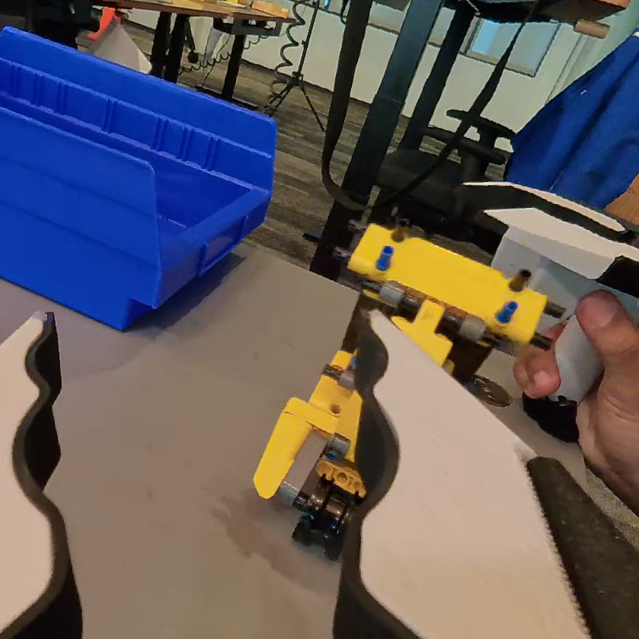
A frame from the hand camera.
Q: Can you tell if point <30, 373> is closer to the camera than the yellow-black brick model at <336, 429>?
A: yes
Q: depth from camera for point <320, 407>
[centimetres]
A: 24.9 centimetres.
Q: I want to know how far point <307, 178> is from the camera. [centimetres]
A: Close to 380.4 centimetres.
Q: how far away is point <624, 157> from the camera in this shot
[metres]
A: I'd estimate 1.783 metres.
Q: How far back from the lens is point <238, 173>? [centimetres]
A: Looks like 49.4 centimetres.
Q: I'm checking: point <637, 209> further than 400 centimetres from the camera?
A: no
